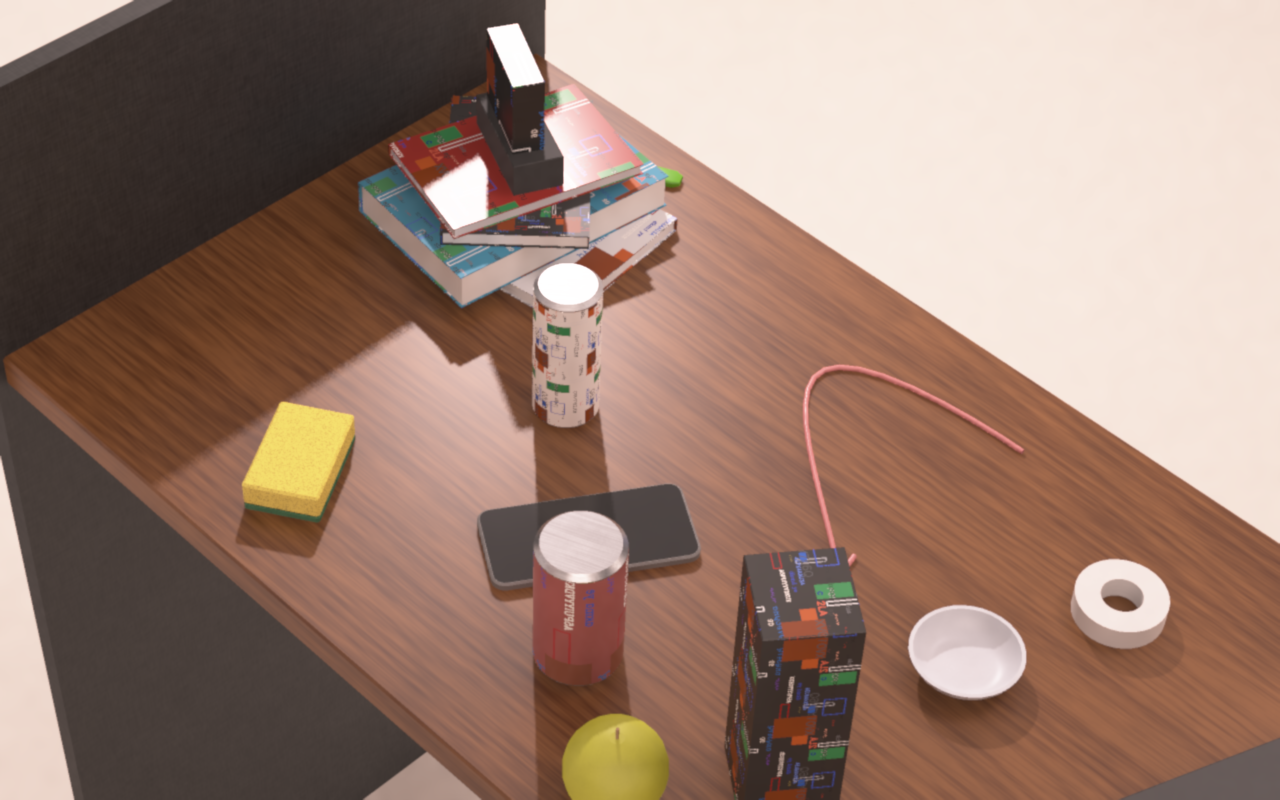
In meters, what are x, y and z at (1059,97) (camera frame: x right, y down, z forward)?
(0.636, -0.458, 3.766)

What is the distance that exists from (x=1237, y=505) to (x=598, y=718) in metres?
1.697

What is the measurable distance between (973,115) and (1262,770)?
2107 mm

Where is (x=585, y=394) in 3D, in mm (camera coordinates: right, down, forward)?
(-42, -4, 1937)

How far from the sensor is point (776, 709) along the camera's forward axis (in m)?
1.607

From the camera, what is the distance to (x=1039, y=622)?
1840 millimetres

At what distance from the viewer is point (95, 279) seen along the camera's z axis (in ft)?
6.642

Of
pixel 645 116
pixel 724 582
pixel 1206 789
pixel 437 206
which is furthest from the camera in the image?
pixel 645 116

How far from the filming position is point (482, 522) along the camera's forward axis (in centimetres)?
187.9

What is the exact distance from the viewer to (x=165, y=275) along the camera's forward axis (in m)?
2.070

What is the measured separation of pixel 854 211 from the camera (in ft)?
11.694

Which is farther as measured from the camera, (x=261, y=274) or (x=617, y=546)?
(x=261, y=274)

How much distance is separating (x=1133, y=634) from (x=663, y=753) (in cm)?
37.5

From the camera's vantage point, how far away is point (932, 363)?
2029 mm

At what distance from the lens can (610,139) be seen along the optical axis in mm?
2102

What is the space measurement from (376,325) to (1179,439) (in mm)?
1544

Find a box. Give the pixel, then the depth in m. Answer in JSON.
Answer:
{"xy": [793, 675], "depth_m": 1.583}

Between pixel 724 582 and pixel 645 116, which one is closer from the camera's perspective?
pixel 724 582

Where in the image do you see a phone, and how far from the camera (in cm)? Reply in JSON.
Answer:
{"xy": [634, 509], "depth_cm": 189.4}
